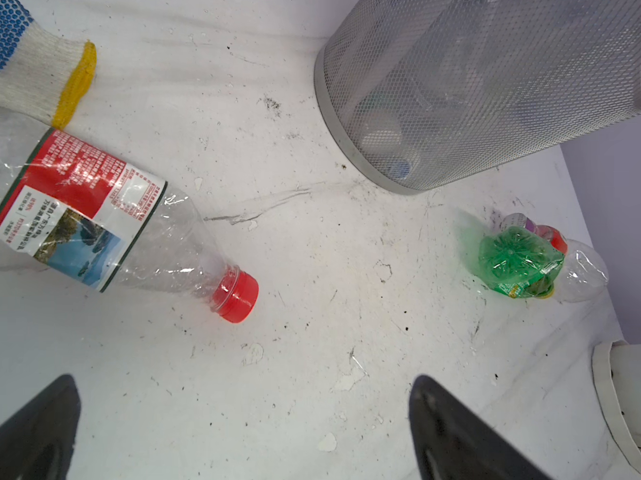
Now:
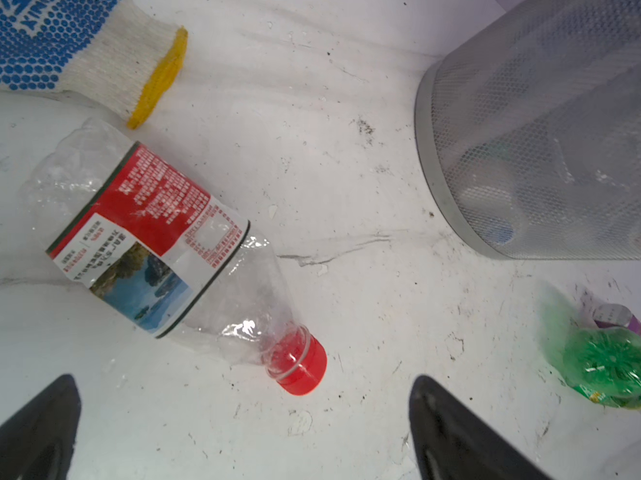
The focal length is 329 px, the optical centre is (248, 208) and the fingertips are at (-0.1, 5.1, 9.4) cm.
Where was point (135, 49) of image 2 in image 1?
[48, 64]
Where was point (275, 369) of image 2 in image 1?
[213, 302]
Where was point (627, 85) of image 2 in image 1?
[443, 22]
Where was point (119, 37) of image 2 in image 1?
[32, 56]
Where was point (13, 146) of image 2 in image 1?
out of view
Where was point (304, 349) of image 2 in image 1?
[235, 279]
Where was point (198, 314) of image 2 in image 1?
[133, 261]
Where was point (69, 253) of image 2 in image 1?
[8, 225]
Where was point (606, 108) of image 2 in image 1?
[435, 44]
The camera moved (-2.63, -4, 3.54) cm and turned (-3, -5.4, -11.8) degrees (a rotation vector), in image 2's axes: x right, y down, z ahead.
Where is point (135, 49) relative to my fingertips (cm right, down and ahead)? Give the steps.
In image 1: (48, 64)
Lens distortion: small
With the camera's turn undone = (48, 64) rotated by (3, 5.4, 11.8) degrees = (117, 16)
Shift in y = 16 - 49 = -33 px
Pixels from centre = 16 - 208 = -192 px
Depth = (focal length * move down - pixels from centre * move ahead) / shift = (329 * (-4) - (-192) * 3.54) / (-33) = (-1316 - (-679.68)) / (-33) = -636.32 / (-33) = 19.3 cm
Right of the camera ~ -6.7 cm
Down from the camera ~ -8.8 cm
From the fingertips = (right, down, depth) - fingertips = (-6.7, -8.8, 19.3) - (-0.1, 5.1, 9.4) = (-6.6, -13.9, 9.9) cm
Would the fingertips close on that exact spot? no
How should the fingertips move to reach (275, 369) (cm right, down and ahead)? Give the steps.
In image 1: (213, 302)
Lens distortion: small
With the camera's turn undone = (213, 302) rotated by (3, 5.4, 11.8) degrees = (228, 277)
Shift in y = 277 - 369 = -92 px
Pixels from centre = 277 - 208 = 69 px
Depth = (focal length * move down - pixels from centre * move ahead) / shift = (329 * (-4) - 69 * 3.54) / (-92) = (-1316 - 244.26) / (-92) = -1560.26 / (-92) = 17.0 cm
Right of the camera ~ 1.4 cm
Down from the camera ~ 7.8 cm
From the fingertips = (right, down, depth) - fingertips = (1.4, 7.8, 17.0) - (-0.1, 5.1, 9.4) = (1.5, 2.7, 7.6) cm
Would the fingertips close on that exact spot? no
